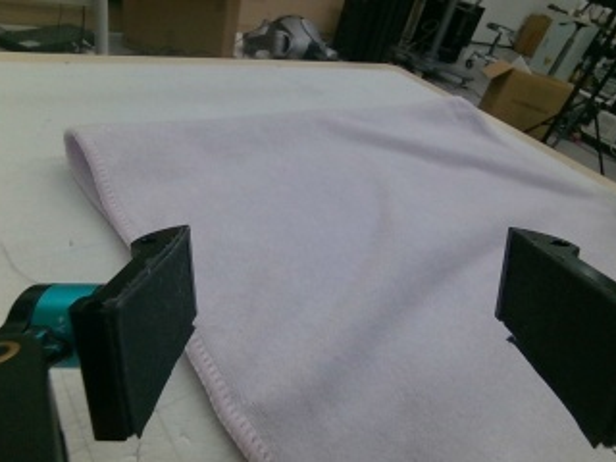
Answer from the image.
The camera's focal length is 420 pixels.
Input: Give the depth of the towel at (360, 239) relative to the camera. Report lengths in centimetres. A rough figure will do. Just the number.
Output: 23
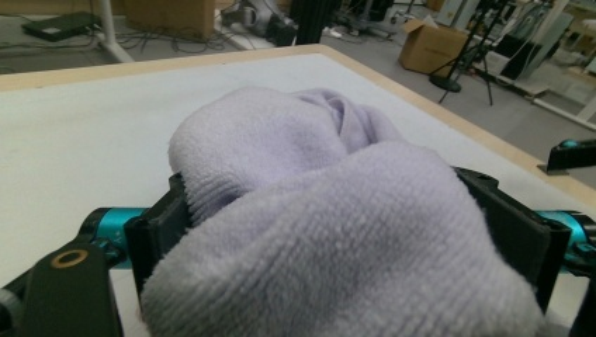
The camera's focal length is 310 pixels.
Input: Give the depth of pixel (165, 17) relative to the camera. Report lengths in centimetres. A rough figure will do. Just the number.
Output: 203
